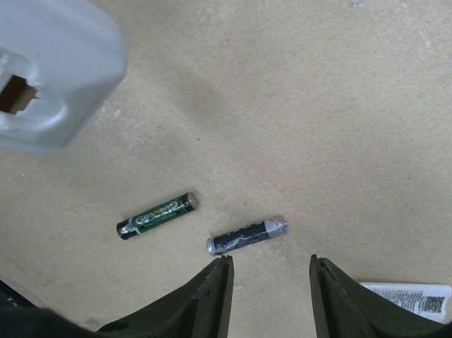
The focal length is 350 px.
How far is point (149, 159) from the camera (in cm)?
17.5
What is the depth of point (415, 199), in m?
0.18
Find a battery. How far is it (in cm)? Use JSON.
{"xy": [179, 205], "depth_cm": 17.3}
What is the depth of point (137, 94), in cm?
16.6
